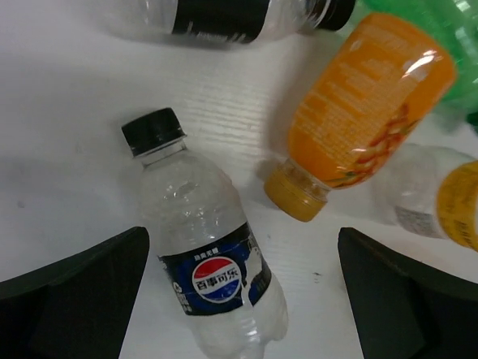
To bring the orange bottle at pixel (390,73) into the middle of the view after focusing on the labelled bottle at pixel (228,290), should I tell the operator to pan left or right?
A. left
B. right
B.
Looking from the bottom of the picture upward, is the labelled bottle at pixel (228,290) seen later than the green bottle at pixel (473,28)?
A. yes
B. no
B.
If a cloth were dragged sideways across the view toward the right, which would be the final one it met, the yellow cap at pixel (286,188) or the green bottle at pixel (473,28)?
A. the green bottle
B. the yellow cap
A.
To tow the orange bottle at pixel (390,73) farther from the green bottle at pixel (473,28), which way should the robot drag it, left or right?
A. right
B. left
B.
